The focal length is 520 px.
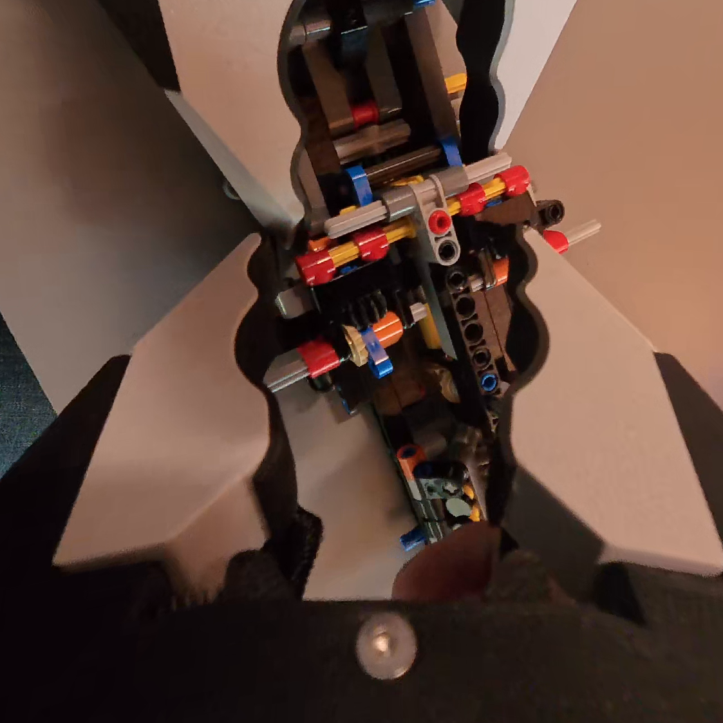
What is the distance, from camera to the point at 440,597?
0.362ft

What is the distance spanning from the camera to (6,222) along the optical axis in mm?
132

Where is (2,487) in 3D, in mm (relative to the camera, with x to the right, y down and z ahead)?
(-46, 15, 74)

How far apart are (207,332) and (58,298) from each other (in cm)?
7.0

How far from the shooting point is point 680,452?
0.242 feet

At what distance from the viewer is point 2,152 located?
0.127m

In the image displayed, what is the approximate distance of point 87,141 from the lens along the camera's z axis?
0.131 m

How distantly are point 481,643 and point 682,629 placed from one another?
0.022 meters

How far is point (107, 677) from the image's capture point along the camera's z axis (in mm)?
53

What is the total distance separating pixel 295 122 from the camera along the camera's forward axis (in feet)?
0.335

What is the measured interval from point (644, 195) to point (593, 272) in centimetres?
3.6

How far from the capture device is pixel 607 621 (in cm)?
5.5

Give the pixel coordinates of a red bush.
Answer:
[566,237]

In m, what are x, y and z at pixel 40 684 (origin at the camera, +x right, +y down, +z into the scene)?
(-0.030, 0.029, 0.057)
